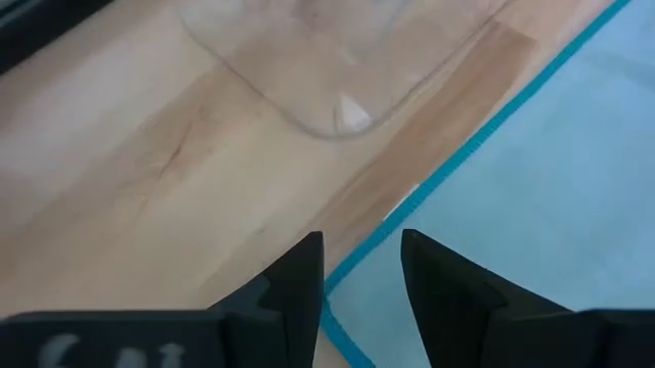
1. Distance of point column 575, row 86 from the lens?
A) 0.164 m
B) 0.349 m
A
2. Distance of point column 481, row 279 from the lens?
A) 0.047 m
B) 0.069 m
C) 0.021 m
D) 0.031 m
B
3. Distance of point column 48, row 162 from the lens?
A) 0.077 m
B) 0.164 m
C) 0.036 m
B
